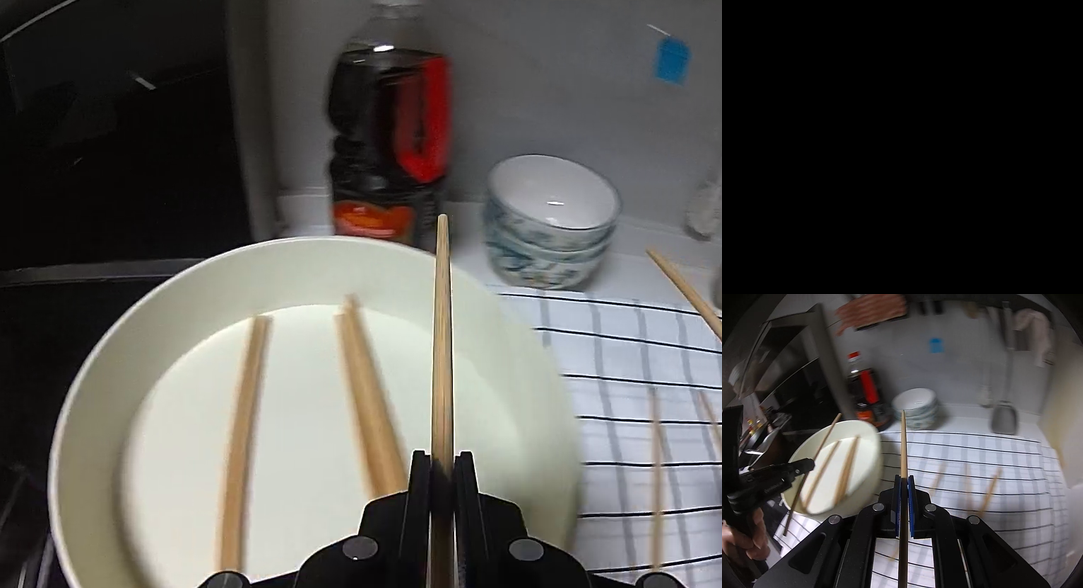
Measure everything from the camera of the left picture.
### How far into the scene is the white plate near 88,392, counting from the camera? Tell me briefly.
Relative to the camera, the white plate near 88,392 sits at a depth of 8.9 in.

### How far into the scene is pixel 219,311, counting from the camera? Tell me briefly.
Relative to the camera, pixel 219,311 sits at a depth of 12.3 in.

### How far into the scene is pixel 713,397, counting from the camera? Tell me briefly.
Relative to the camera, pixel 713,397 sits at a depth of 11.0 in.

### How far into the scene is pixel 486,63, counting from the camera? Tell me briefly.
Relative to the camera, pixel 486,63 sits at a depth of 13.5 in.

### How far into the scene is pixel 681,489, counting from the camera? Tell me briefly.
Relative to the camera, pixel 681,489 sits at a depth of 8.8 in.

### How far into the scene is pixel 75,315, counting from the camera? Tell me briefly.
Relative to the camera, pixel 75,315 sits at a depth of 15.5 in.

